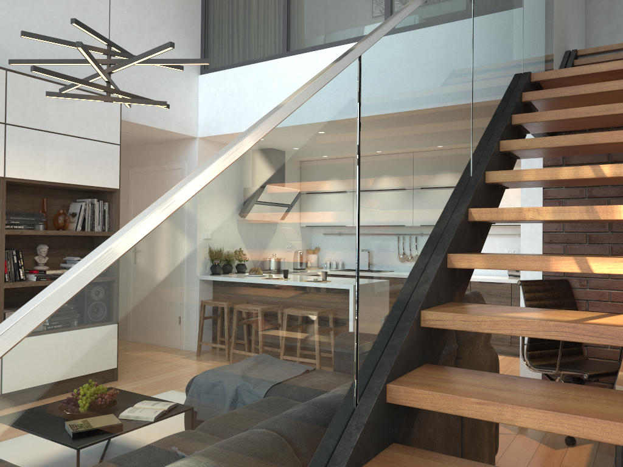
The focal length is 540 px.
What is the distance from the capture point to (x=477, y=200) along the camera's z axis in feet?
7.31

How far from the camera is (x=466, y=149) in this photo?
2255 mm

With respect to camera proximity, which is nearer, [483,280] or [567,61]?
[567,61]

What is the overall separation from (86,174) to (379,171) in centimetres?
361

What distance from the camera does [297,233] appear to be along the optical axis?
1183 mm

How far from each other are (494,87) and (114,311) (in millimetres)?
2363

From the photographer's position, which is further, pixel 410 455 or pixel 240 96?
pixel 240 96

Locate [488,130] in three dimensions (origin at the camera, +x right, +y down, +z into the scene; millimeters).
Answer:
(833, -486, 2544)

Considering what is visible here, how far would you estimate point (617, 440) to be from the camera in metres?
1.18

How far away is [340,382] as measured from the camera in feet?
4.42

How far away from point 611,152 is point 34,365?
2.62 m

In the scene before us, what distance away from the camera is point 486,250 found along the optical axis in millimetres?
6693

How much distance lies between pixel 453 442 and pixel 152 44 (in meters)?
4.80

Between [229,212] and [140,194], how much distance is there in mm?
5906

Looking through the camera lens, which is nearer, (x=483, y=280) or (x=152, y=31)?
(x=152, y=31)

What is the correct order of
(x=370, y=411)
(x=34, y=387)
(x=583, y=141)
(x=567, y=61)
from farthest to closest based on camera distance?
(x=567, y=61), (x=583, y=141), (x=370, y=411), (x=34, y=387)

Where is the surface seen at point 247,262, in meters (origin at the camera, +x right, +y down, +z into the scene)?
(-0.12, 0.06, 1.04)

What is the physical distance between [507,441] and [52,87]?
13.7 ft

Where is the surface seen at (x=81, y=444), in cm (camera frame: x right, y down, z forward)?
(-31, 29, 74)

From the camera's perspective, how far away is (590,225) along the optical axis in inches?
155

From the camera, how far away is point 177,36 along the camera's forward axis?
579 cm

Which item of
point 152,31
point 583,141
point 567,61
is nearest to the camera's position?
point 583,141

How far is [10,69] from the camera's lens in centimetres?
429
